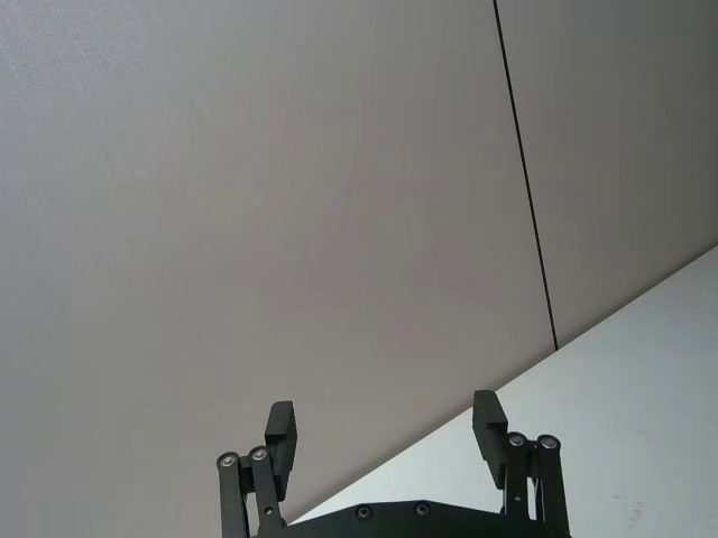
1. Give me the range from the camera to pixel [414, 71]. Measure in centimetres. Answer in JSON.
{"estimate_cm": 42.2}
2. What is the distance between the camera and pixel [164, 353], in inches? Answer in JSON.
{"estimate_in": 14.2}
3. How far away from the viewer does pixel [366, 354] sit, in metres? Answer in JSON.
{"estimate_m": 0.443}
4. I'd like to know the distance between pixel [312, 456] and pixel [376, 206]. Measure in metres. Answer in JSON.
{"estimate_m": 0.252}
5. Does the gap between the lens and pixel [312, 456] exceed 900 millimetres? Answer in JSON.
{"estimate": false}
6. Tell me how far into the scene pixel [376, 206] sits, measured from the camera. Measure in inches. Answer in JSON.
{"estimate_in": 16.7}
